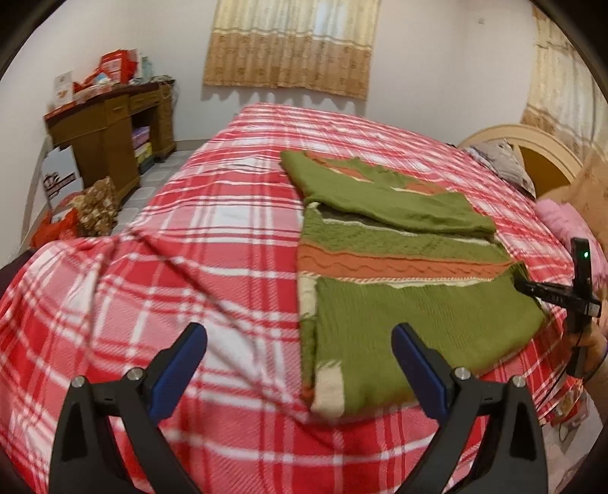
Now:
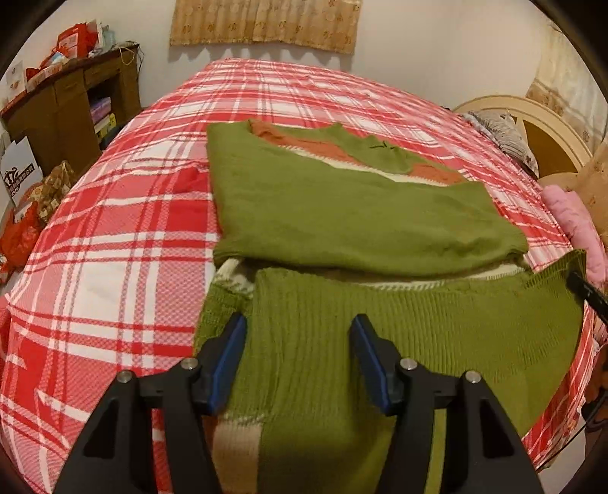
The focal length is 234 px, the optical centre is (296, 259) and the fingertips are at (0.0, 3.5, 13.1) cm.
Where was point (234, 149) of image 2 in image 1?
[301, 163]
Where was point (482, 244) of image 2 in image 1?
[453, 220]
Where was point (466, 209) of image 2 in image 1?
[445, 206]
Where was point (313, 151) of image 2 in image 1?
[343, 172]
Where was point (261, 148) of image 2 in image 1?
[316, 166]
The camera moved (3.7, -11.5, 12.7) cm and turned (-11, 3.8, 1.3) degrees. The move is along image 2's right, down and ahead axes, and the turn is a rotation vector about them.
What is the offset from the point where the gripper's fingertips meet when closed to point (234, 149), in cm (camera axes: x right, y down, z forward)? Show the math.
Match in image 1: (301, 163)
Lens distortion: too large to triangulate
Estimated depth ≈ 18.4 cm
Right of the camera ≈ -5.5 cm
Down from the camera ≈ -9.6 cm
From the fingertips = (right, down, depth) - fingertips = (-5.5, -9.6, 18.4) - (0.0, 3.5, 13.1) = (-5.5, -13.1, 5.3) cm
Between the fingers? no
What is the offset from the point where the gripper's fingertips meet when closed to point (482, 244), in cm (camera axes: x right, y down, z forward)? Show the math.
Match in image 1: (453, 220)
Lens distortion: too large to triangulate
Estimated depth ≈ 19.5 cm
Right of the camera ≈ 20.3 cm
Down from the camera ≈ -1.6 cm
From the fingertips = (right, down, depth) - fingertips = (20.3, -1.6, 19.5) - (0.0, 3.5, 13.1) = (20.3, -5.1, 6.4) cm
Between the fingers? no
